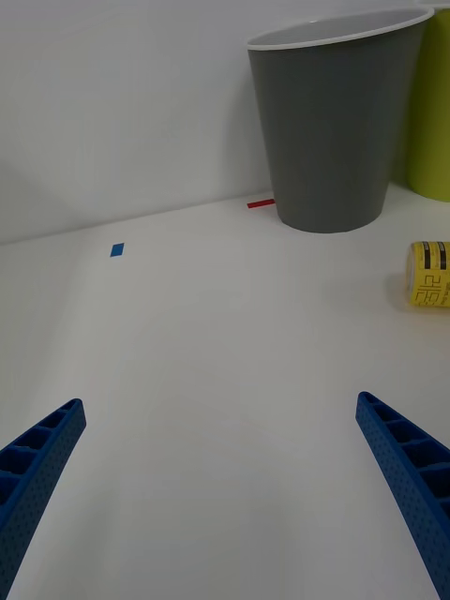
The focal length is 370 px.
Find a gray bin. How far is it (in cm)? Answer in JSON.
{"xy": [329, 132], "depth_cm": 41.6}
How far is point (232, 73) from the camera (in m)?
0.527
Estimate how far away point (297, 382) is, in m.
0.332
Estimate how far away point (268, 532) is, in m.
0.236
